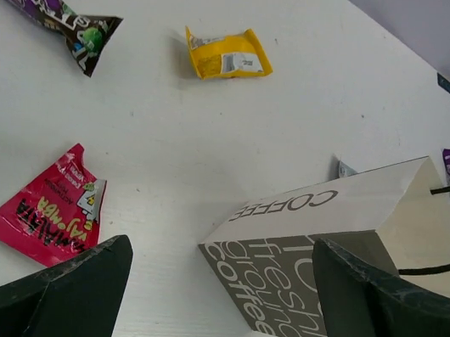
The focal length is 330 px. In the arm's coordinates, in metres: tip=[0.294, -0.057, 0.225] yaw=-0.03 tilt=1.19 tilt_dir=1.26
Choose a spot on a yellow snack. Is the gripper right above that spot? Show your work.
Yellow snack: pixel (232, 55)
Going straight down, the gripper lands at: (102, 262)
Offset right in the image ≈ 0.120 m
Offset up in the image ≈ 0.252 m
Image right, in the arm's axes = (cos(yaw), sin(yaw)) = (cos(-0.03), sin(-0.03)) = (1.000, -0.030)
Image up, in the arm's axes = (-sin(yaw), cos(yaw)) = (0.030, 1.000)
Move = offset right × image right + offset up × image up = 0.120 × (1.000, -0.030) + 0.252 × (0.030, 1.000) = (0.128, 0.248) m
Target = tip + move = (0.294, -0.057) + (0.128, 0.248) = (0.422, 0.191) m
Length of the move = √(0.128² + 0.248²) = 0.279 m
Lined up (within 0.02 m)? 0.279 ≥ 0.02, so no
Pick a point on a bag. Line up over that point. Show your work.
Bag: pixel (383, 214)
Going straight down, the gripper lands at: (102, 262)
Offset right in the image ≈ 0.114 m
Offset up in the image ≈ 0.024 m
Image right, in the arm's axes = (cos(yaw), sin(yaw)) = (cos(-0.03), sin(-0.03)) = (1.000, -0.030)
Image up, in the arm's axes = (-sin(yaw), cos(yaw)) = (0.030, 1.000)
Move = offset right × image right + offset up × image up = 0.114 × (1.000, -0.030) + 0.024 × (0.030, 1.000) = (0.115, 0.021) m
Target = tip + move = (0.294, -0.057) + (0.115, 0.021) = (0.409, -0.036) m
Length of the move = √(0.115² + 0.021²) = 0.117 m
Lined up before moving (within 0.02 m)? 0.117 ≥ 0.02, so no
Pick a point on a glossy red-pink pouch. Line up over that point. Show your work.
Glossy red-pink pouch: pixel (48, 221)
Going straight down, the gripper lands at: (102, 262)
Offset right in the image ≈ -0.051 m
Offset up in the image ≈ 0.035 m
Image right, in the arm's axes = (cos(yaw), sin(yaw)) = (cos(-0.03), sin(-0.03)) = (1.000, -0.030)
Image up, in the arm's axes = (-sin(yaw), cos(yaw)) = (0.030, 1.000)
Move = offset right × image right + offset up × image up = -0.051 × (1.000, -0.030) + 0.035 × (0.030, 1.000) = (-0.050, 0.037) m
Target = tip + move = (0.294, -0.057) + (-0.050, 0.037) = (0.244, -0.020) m
Length of the move = √((-0.050)² + 0.037²) = 0.062 m
Lined up before moving (within 0.02 m)? 0.062 ≥ 0.02, so no
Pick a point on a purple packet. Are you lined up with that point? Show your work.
Purple packet: pixel (87, 33)
Going straight down, the gripper lands at: (102, 262)
Offset right in the image ≈ -0.042 m
Offset up in the image ≈ 0.207 m
Image right, in the arm's axes = (cos(yaw), sin(yaw)) = (cos(-0.03), sin(-0.03)) = (1.000, -0.030)
Image up, in the arm's axes = (-sin(yaw), cos(yaw)) = (0.030, 1.000)
Move = offset right × image right + offset up × image up = -0.042 × (1.000, -0.030) + 0.207 × (0.030, 1.000) = (-0.036, 0.208) m
Target = tip + move = (0.294, -0.057) + (-0.036, 0.208) = (0.258, 0.151) m
Length of the move = √((-0.036)² + 0.208²) = 0.211 m
Lined up (within 0.02 m)? 0.211 ≥ 0.02, so no
